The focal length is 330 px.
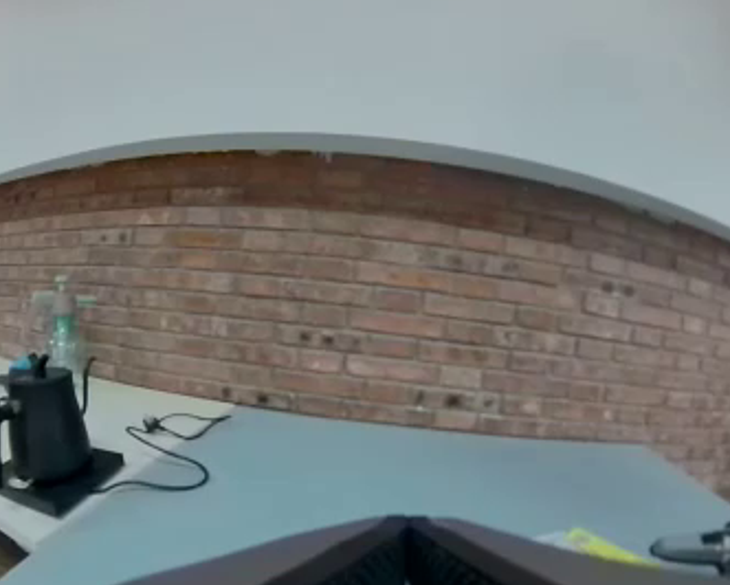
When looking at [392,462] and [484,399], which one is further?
[484,399]

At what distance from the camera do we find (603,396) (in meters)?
0.730

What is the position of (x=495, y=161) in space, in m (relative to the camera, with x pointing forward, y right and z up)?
(0.684, 0.274, 0.291)

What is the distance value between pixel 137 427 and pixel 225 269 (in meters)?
0.426

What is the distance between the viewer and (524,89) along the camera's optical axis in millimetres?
647

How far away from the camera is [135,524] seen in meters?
0.330

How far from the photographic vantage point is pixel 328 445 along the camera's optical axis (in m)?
0.642

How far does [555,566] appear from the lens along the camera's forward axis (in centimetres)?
5.5

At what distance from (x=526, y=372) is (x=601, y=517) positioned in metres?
0.401

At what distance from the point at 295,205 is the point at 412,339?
1.416 feet

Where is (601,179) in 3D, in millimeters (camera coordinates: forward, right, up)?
(628, 505, 270)

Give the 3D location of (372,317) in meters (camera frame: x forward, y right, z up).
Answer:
(0.797, 0.018, -0.059)

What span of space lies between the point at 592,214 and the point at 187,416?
1.113 metres

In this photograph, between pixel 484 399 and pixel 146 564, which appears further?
pixel 484 399

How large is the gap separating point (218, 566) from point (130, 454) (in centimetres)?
62.2

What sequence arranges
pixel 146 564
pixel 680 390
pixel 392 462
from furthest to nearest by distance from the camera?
1. pixel 680 390
2. pixel 392 462
3. pixel 146 564

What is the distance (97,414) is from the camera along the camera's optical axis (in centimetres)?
62.9

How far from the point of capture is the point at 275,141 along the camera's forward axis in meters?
0.737

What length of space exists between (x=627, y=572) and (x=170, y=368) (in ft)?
3.304

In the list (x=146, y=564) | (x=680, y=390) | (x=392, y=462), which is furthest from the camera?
(x=680, y=390)

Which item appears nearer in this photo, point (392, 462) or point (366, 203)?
point (392, 462)

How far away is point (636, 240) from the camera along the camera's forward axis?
0.736 metres

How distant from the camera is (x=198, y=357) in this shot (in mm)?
837
